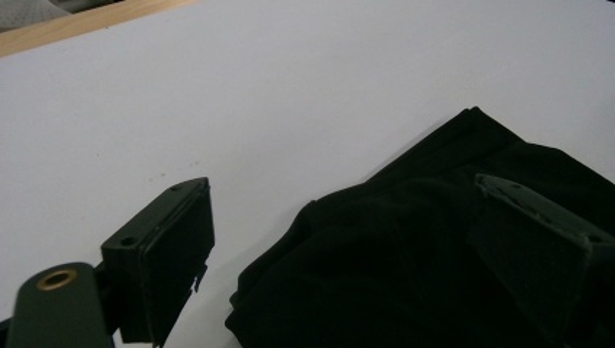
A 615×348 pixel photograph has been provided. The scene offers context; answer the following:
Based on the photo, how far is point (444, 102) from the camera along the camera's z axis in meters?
0.20

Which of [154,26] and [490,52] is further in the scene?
[154,26]

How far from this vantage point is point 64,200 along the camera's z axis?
0.15 meters

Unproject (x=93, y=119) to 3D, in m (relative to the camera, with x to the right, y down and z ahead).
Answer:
(-0.130, -0.033, 0.189)

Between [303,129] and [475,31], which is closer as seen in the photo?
[303,129]

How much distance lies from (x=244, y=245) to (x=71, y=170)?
106 mm

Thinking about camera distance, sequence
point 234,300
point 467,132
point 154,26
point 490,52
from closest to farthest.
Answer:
point 234,300 → point 467,132 → point 490,52 → point 154,26

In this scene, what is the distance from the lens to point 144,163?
0.17 m

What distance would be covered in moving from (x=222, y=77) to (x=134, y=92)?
58 mm

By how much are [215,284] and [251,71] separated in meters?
0.15

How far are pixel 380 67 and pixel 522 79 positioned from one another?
0.325 feet

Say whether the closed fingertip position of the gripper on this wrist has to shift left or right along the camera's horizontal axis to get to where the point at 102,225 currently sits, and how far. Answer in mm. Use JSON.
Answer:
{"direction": "left", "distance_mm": 105}

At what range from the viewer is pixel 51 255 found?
5.35 inches

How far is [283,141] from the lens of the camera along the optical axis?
179 mm

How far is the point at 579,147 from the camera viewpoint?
17.8 cm

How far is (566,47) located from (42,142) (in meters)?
0.37

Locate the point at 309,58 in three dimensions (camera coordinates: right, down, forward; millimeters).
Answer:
(1, -85, 231)

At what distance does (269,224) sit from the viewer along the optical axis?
0.15 meters

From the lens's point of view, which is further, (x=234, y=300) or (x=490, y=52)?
(x=490, y=52)

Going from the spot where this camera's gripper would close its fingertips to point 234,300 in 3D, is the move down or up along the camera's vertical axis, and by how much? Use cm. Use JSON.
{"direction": "down", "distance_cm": 3.9}

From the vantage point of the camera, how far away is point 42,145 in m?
0.18

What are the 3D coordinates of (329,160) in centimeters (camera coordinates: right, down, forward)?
(1.2, -0.8, 17.1)

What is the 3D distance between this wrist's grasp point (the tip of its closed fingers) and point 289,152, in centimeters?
6.7

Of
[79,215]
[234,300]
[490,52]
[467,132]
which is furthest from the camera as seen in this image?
[490,52]

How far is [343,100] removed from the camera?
20.2cm

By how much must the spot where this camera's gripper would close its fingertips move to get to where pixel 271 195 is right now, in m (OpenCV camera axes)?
(-0.027, 0.003, 0.043)

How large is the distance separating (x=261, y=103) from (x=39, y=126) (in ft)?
0.43
